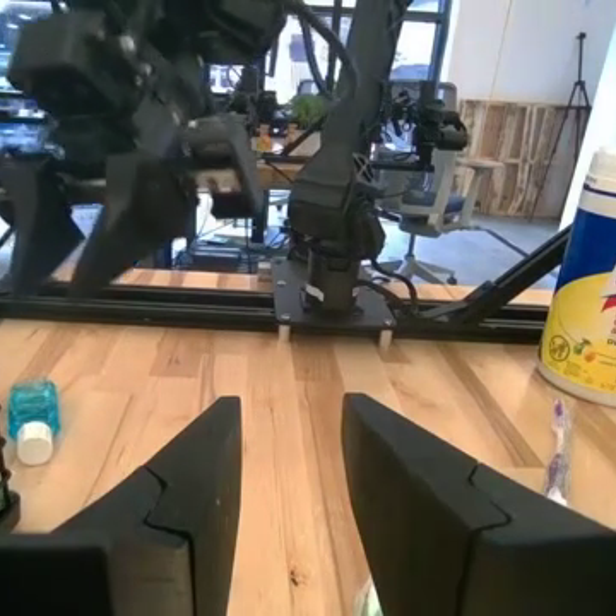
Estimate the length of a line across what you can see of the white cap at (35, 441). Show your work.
Real size ≈ 2.9 cm
Opposite edges: (35, 421), (35, 464)
Size in the image = 464 − 421 = 43 px
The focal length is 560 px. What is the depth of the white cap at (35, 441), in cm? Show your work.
Depth = focal length × real size ÷ size in the image = 560 × 2.9 ÷ 43 = 37.8 cm
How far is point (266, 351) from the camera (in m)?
0.55
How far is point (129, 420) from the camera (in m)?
0.43
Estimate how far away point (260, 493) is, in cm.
36.1
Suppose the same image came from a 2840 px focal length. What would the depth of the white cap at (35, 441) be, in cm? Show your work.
Depth = focal length × real size ÷ size in the image = 2840 × 2.9 ÷ 43 = 191.5 cm
